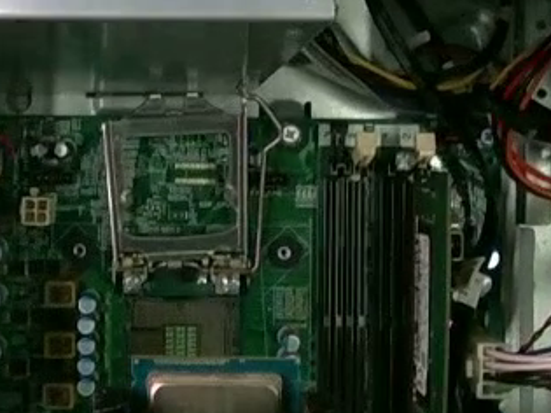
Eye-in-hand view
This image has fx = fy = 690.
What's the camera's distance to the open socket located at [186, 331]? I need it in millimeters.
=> 256
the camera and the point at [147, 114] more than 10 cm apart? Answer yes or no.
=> yes
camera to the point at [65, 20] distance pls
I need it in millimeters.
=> 110
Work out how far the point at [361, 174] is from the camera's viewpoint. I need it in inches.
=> 10.1
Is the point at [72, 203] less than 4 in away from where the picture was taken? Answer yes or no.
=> no
